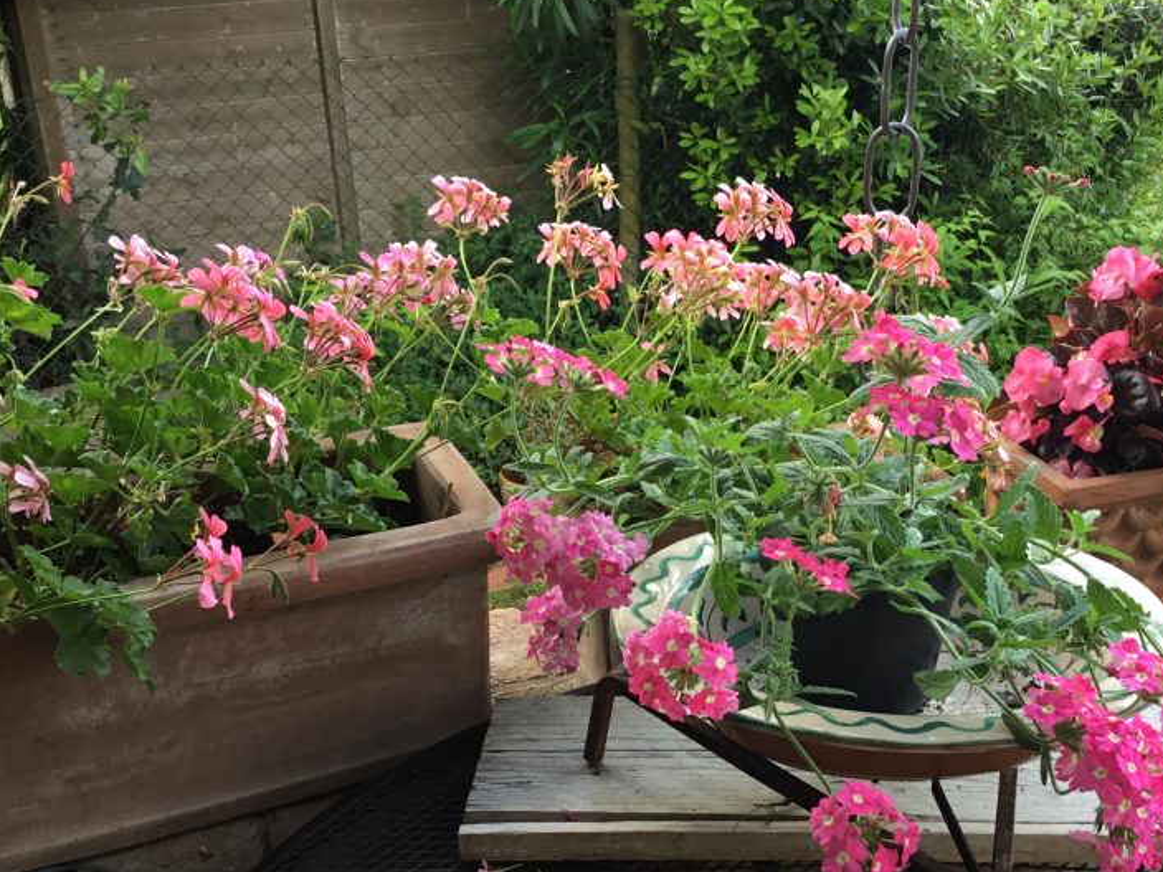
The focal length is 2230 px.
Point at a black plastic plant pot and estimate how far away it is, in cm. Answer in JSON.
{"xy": [869, 653], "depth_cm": 147.0}
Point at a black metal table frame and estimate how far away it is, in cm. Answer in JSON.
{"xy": [922, 862], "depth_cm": 146.5}
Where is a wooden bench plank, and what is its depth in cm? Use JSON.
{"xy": [731, 815], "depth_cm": 160.5}
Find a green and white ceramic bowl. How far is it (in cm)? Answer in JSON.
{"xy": [861, 732], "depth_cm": 139.7}
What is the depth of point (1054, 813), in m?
1.616
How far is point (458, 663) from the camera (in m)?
1.711
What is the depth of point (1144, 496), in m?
1.994
